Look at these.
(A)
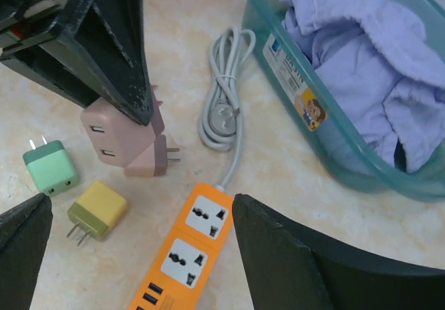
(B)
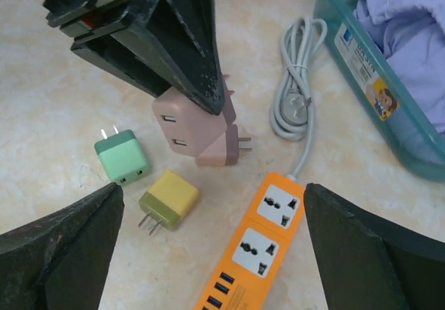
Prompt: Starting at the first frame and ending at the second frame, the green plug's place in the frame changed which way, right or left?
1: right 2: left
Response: 1

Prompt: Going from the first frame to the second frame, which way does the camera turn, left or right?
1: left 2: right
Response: 1

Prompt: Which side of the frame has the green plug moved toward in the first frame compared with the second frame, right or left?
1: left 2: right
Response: 1

